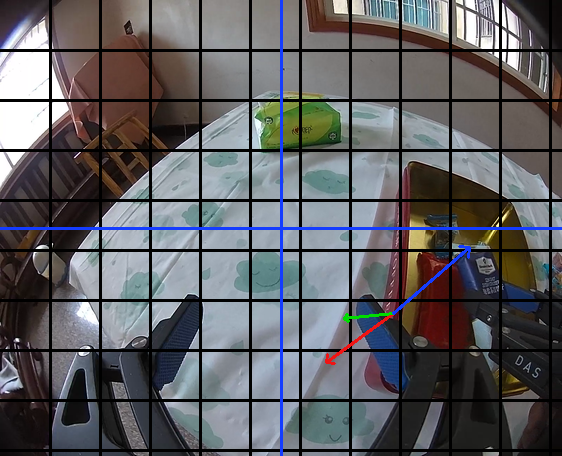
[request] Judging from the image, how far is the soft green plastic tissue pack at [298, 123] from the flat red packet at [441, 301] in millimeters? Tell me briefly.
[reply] About 303 mm apart.
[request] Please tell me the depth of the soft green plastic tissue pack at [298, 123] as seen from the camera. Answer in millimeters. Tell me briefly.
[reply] Estimated at 301 mm.
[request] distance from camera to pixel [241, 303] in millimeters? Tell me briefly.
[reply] Estimated at 190 mm.
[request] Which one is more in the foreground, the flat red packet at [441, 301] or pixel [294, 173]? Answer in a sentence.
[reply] The flat red packet at [441, 301] is nearer.
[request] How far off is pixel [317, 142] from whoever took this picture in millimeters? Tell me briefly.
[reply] Estimated at 322 mm.
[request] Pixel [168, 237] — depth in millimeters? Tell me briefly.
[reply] Somewhere near 249 mm.
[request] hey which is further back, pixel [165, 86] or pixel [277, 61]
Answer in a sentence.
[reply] Pixel [165, 86] sits farther back.
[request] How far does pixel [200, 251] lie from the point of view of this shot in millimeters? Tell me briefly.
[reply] Somewhere near 230 mm.
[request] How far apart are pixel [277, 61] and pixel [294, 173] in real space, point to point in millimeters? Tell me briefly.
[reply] Approximately 1202 mm.
